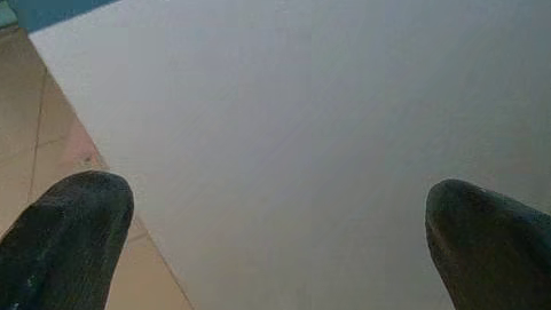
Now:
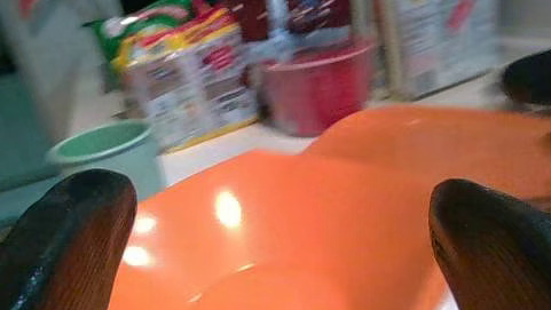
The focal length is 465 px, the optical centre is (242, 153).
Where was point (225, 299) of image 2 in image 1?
out of view
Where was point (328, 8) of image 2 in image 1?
out of view
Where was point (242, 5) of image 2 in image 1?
out of view
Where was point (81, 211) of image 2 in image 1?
on the gripper
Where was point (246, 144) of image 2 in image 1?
out of view
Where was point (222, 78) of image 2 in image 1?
out of view
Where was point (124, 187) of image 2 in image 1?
on the gripper
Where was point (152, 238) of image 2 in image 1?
out of view
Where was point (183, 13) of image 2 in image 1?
out of view
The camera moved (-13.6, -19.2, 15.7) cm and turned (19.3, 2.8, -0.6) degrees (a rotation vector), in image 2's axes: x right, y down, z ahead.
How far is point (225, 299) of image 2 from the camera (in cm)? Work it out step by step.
In image 1: out of view, so can't triangulate
Estimated depth ≈ 26.4 cm
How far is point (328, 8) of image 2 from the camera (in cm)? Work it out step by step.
In image 1: out of view, so can't triangulate
Estimated depth ≈ 54.2 cm
